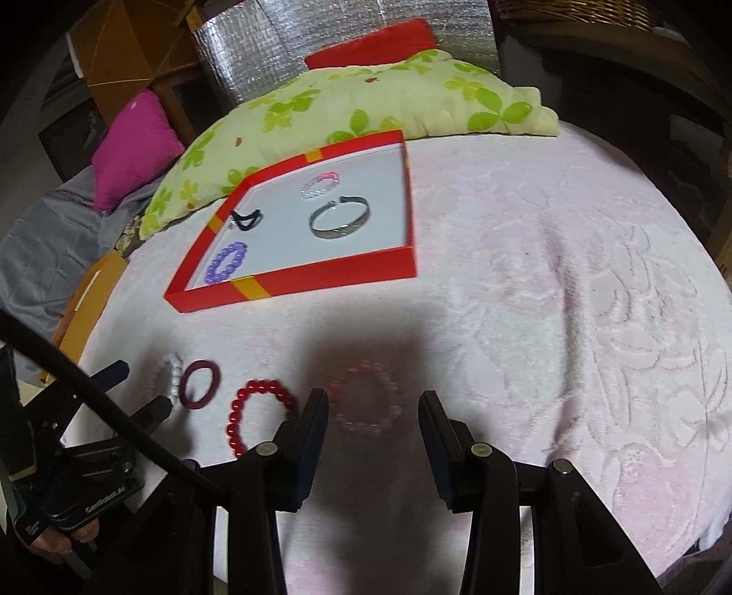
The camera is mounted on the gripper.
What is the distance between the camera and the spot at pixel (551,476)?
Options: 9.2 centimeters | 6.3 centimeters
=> 6.3 centimeters
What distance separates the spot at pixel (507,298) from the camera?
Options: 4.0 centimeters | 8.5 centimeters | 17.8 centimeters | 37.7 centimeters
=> 17.8 centimeters
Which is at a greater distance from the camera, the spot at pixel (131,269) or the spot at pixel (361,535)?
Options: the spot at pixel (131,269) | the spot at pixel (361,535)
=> the spot at pixel (131,269)
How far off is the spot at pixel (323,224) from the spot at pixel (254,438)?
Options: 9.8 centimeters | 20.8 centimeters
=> 20.8 centimeters
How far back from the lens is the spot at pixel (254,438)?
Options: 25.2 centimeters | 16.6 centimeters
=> 16.6 centimeters
